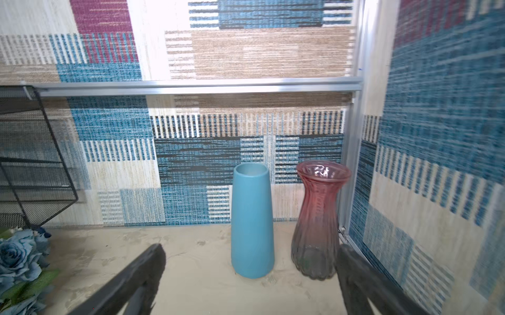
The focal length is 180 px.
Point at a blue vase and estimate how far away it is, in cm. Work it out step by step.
Position in the image: (253, 259)
Edge pixels: (231, 221), (272, 219)
Size in the image = sqrt((272 - 231)^2 + (221 - 219)^2) = 41 px
Real size: about 8.4 cm
Depth = focal length * real size / size in the image = 180 * 8.4 / 41 = 36.9 cm
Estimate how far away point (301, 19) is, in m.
0.433
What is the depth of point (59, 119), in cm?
49.6
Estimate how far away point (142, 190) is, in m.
0.554
